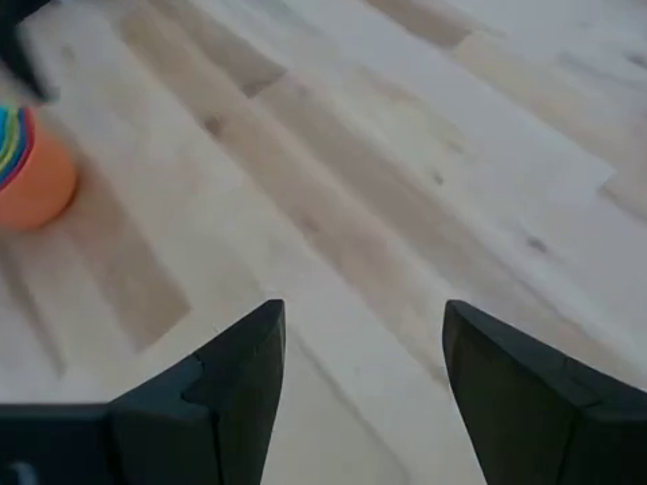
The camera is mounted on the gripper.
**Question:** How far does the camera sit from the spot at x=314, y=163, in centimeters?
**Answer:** 32.2 cm from the camera.

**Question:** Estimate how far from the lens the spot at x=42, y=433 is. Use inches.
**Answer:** Its depth is about 1.4 in.

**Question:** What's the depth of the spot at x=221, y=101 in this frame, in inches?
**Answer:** 14.4 in, roughly.

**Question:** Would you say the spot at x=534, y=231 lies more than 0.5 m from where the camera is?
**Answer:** no

